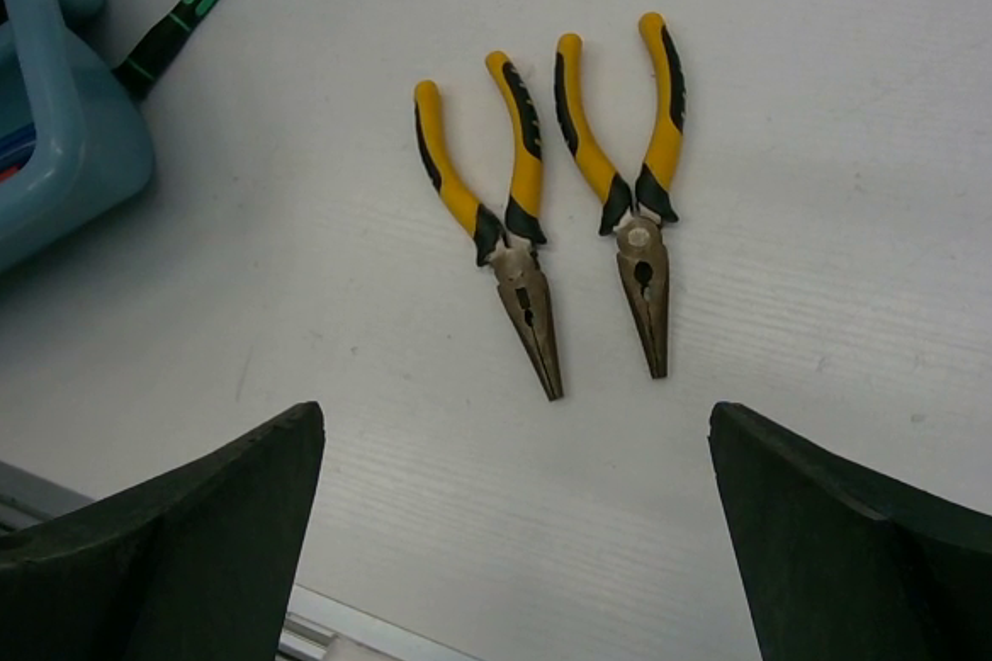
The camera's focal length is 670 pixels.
To tow the thin black-green screwdriver at 157,50 further from the centre of the photo, which side of it should the rope be tied to, right or left?
Answer: left
Which arrow key, right or left, moves a cursor on this image from the yellow-handled pliers at 503,245 toward the thin black-green screwdriver at 157,50?
Answer: left
